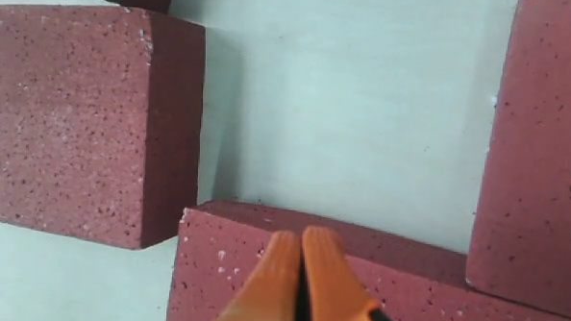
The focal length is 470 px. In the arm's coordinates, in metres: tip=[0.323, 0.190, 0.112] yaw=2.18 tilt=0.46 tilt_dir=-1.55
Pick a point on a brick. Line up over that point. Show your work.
Brick: at (101, 83)
Spot straight below the gripper: (397, 180)
Error right in the picture ~ -0.138 m
Error up in the picture ~ 0.045 m
Picture right, in the arm's axes = (cos(yaw), sin(yaw)) = (cos(2.18), sin(2.18)) = (-0.572, 0.820)
Picture up, in the arm's axes = (-sin(yaw), cos(yaw)) = (-0.820, -0.572)
Move = error right * picture right + error up * picture up = -0.138 * (-0.572, 0.820) + 0.045 * (-0.820, -0.572) = (0.042, -0.139) m
New position = tip + move = (0.323, 0.190) + (0.042, -0.139) = (0.365, 0.051) m
Distance to move = sqrt(0.042**2 + (-0.139)**2) = 0.145 m
Already lined up (within 0.02 m)? 0.145 >= 0.02, so no
